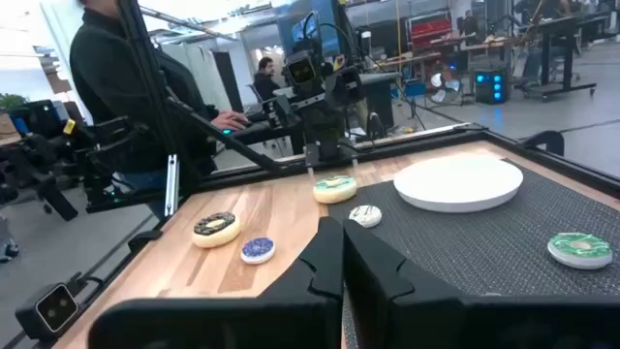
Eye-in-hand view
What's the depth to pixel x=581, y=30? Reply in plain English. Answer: Pixel x=581, y=30 sits about 3.7 m away.
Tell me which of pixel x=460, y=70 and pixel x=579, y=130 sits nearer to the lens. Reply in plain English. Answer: That's pixel x=579, y=130.
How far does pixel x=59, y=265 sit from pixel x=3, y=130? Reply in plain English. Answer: It's about 1.3 m.
